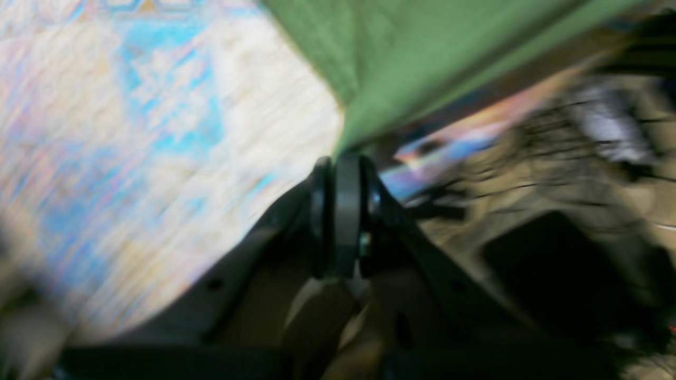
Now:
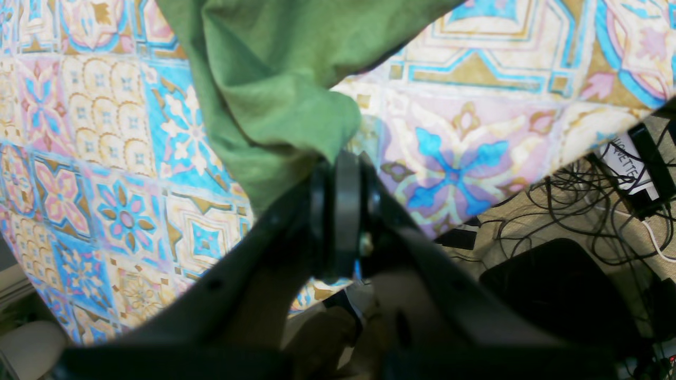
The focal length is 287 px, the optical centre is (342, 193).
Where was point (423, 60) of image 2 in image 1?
out of view
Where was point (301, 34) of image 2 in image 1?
out of view
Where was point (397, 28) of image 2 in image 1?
out of view
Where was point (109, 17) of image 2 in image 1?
out of view
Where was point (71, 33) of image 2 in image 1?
out of view
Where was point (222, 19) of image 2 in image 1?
out of view
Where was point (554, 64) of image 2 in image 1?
out of view
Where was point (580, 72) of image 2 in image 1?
out of view
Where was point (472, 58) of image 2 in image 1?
out of view
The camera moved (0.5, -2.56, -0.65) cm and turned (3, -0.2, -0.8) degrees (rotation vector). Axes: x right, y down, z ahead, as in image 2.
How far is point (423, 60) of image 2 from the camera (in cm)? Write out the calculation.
Match in image 1: out of view, so can't triangulate
Estimated depth ≈ 14.7 cm
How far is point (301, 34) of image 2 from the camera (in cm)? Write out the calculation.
Match in image 1: out of view, so can't triangulate
Estimated depth ≈ 14.4 cm
